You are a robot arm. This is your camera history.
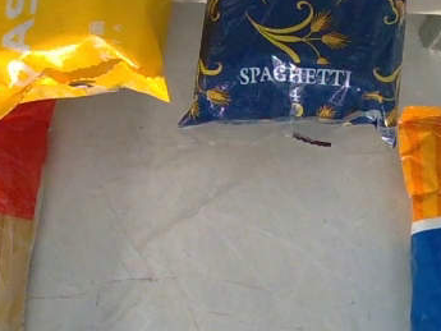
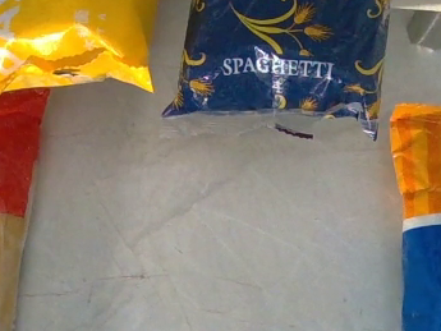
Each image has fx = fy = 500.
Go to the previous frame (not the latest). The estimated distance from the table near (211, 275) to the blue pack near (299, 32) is 0.13m.
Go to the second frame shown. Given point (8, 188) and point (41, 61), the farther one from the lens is point (8, 188).
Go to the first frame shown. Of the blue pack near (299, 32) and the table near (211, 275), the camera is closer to the blue pack.
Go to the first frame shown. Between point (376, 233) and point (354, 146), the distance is 0.05m.
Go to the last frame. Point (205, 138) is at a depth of 0.27m.
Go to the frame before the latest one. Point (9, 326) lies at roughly 0.24m from the camera.
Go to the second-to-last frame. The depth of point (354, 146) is 0.27m.
